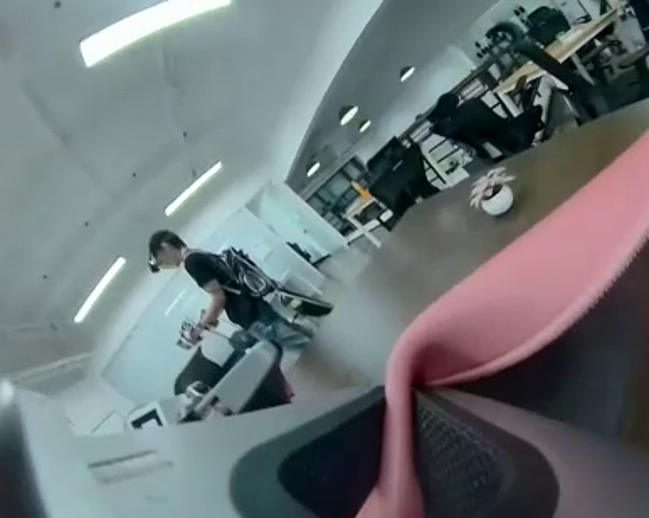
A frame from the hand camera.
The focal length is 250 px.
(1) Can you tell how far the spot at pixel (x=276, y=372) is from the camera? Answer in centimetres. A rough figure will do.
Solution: 25 cm
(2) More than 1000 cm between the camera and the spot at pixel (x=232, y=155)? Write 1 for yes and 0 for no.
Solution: 0
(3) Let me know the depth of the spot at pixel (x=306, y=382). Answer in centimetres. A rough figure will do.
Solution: 63 cm
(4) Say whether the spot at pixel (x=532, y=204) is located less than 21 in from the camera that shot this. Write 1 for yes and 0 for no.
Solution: 1
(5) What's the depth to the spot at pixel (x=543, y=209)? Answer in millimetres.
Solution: 302 mm
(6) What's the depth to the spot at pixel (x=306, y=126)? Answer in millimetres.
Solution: 4015 mm
